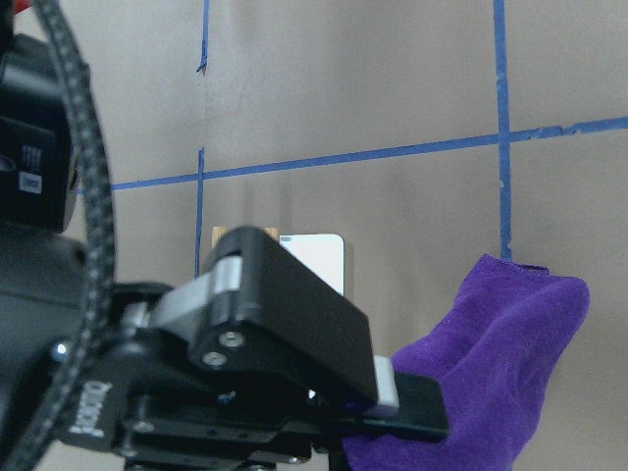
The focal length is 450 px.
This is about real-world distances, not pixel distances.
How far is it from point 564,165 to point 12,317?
0.432 metres

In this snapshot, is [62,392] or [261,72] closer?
[62,392]

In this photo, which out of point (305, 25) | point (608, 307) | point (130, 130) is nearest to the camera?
point (608, 307)

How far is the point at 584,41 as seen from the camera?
0.407m

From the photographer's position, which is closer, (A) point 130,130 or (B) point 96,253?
(B) point 96,253

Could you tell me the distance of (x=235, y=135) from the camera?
0.619 meters

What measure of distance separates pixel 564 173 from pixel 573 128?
41 millimetres

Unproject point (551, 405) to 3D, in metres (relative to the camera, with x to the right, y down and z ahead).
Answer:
(0.209, 0.152, 0.400)

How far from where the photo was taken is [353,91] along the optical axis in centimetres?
52.8

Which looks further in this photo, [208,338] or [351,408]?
[351,408]

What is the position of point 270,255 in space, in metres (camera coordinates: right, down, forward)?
(-0.011, 0.006, 0.116)

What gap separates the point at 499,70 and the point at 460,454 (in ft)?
1.280

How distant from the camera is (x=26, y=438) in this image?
0.346 ft

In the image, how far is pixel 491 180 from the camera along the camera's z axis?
441 mm

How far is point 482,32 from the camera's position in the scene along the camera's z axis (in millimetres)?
455

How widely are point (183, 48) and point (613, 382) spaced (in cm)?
67.7

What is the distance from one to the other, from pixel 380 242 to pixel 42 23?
0.425 metres

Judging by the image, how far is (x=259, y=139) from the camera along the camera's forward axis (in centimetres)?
59.7

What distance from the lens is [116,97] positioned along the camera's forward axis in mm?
765

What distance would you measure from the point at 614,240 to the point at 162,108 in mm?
617

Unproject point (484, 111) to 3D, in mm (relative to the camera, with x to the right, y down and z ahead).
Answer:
(167, -122, 449)

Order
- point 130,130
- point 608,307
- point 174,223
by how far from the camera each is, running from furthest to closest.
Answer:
point 130,130
point 174,223
point 608,307

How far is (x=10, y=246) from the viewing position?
0.354ft
